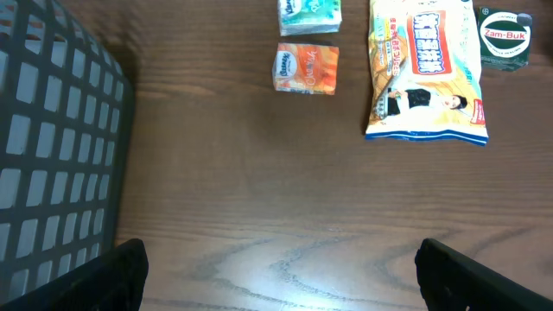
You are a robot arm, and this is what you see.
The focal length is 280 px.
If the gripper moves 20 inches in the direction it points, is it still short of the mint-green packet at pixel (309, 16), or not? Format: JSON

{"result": false}

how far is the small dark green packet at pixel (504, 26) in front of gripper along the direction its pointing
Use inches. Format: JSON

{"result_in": 11.2}

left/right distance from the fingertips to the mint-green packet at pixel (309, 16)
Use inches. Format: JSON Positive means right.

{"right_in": 1.4}

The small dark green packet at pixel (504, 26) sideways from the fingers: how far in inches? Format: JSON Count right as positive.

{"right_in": 10.3}

